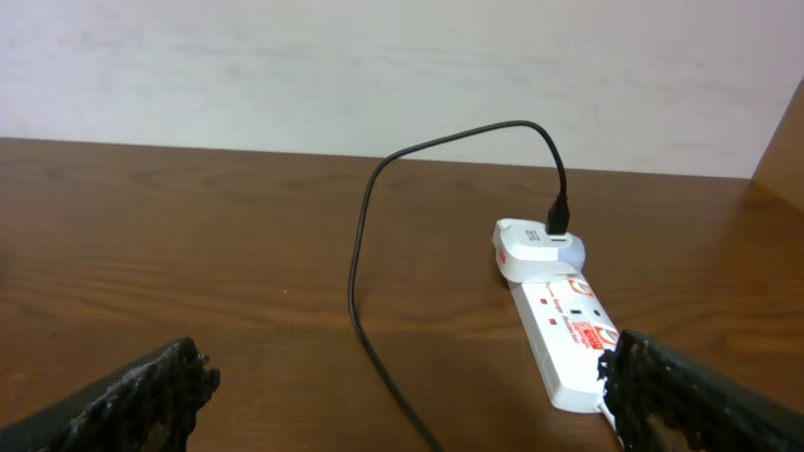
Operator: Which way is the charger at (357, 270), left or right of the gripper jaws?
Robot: Left.
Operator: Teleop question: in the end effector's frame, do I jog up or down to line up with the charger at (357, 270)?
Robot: Down.
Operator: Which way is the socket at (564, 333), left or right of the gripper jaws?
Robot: Right.
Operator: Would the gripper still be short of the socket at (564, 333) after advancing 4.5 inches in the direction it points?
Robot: Yes.
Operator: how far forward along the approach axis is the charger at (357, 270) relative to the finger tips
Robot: About 25.4 centimetres.
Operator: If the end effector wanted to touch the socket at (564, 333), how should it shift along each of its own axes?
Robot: 11.9 centimetres right, 12.2 centimetres down, 16.2 centimetres forward.
